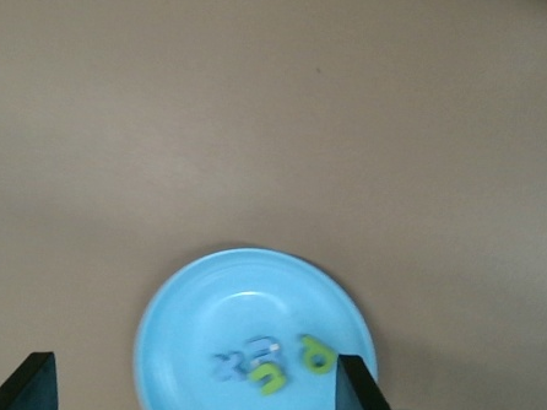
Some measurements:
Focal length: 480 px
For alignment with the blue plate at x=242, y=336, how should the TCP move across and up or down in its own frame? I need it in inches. To line the gripper up with the blue plate at x=242, y=336 in its own frame, it should move 0.9 in to the right and 3.0 in down.
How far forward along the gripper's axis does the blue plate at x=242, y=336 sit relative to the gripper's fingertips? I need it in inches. 9.5 in along the approach axis.
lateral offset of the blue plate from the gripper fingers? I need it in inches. Roughly 0.9 in to the right for the blue plate.
